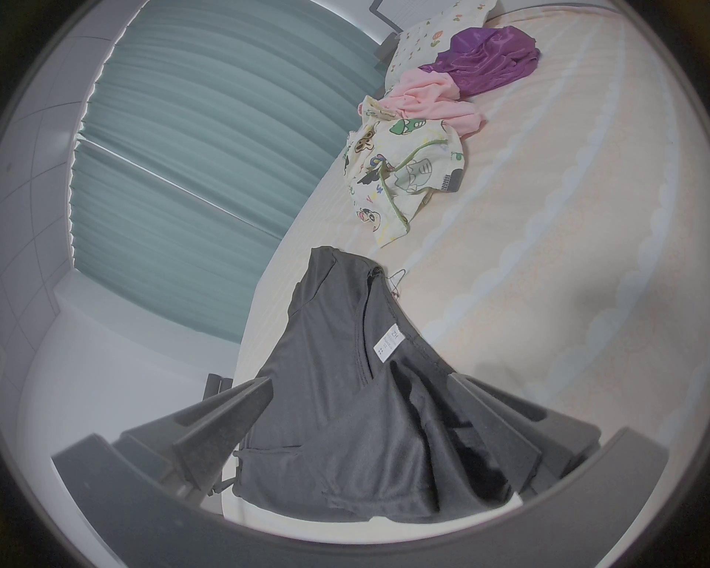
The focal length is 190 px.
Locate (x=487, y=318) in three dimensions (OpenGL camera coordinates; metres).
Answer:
(0.089, -0.024, -0.113)

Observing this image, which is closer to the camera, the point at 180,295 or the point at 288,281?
the point at 288,281

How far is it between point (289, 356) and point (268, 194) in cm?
141.5

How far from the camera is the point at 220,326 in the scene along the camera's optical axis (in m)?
2.00

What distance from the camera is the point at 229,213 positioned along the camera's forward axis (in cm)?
132.4

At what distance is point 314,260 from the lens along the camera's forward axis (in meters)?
0.39

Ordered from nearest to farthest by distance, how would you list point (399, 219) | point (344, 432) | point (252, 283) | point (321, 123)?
point (344, 432), point (399, 219), point (321, 123), point (252, 283)

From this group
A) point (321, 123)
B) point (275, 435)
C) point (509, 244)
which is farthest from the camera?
point (321, 123)

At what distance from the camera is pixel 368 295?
0.22 m

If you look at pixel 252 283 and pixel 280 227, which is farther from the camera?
pixel 252 283

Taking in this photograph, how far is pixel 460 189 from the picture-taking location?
174 mm

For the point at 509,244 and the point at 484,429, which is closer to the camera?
the point at 484,429

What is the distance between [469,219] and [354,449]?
0.22 metres

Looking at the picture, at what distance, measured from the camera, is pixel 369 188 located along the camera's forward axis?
0.758 feet

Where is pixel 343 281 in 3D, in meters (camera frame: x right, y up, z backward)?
(-0.017, 0.003, -0.277)

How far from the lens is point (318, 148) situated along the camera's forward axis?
1.22 meters

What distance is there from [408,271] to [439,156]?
13.1cm

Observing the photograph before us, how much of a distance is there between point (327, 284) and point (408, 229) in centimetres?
16.3

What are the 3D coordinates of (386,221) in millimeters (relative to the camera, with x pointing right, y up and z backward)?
(38, 77, -230)

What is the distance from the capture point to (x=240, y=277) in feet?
5.61

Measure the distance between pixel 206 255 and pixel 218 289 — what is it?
0.41 metres

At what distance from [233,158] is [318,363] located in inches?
61.58

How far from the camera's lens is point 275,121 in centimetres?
102.9
